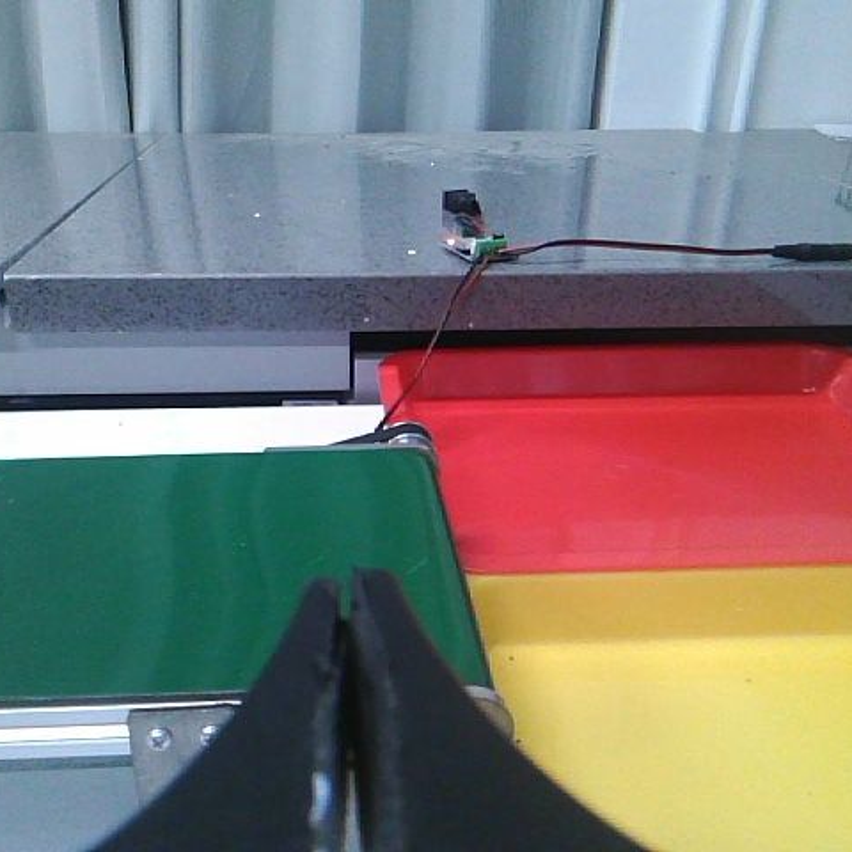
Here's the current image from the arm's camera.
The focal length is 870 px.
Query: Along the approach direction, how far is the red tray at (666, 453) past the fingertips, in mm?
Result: 379 mm
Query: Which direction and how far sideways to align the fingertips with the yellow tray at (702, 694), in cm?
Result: right by 13.9 cm
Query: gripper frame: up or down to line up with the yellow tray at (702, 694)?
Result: down
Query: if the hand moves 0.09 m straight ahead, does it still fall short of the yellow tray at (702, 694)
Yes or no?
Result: yes
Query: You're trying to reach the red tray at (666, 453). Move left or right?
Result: right
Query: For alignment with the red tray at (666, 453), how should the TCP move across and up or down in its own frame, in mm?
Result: right by 194 mm and down by 139 mm
